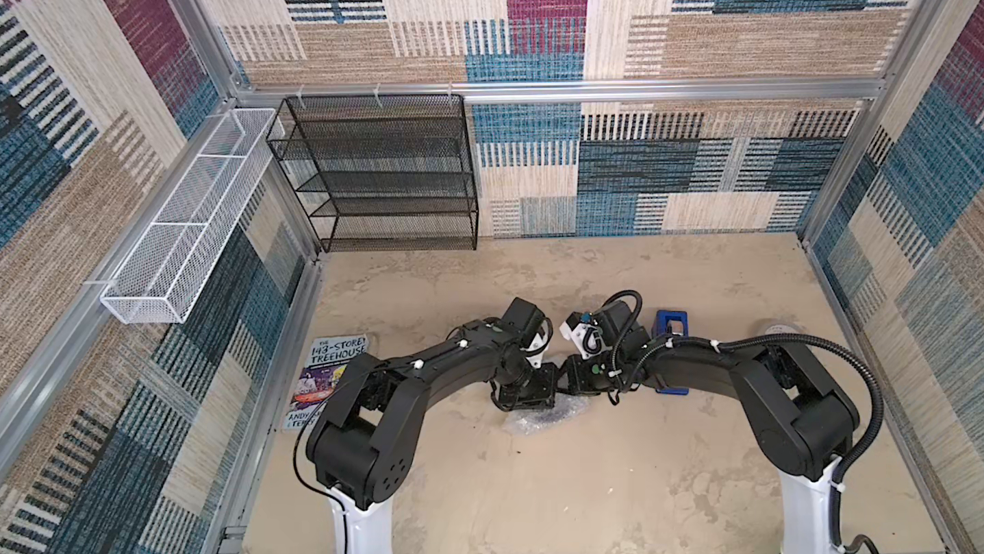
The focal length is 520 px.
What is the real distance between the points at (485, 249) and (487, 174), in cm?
18.4
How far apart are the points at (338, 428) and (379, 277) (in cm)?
69.0
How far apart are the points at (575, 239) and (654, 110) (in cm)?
36.1
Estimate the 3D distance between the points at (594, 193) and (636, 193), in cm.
9.6
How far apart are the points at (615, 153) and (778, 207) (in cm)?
42.4
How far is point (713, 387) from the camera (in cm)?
64.0
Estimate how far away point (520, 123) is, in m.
1.038
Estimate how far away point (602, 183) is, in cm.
115.8
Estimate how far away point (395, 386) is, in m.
0.550
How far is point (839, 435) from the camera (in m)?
0.548
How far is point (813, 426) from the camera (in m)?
0.540
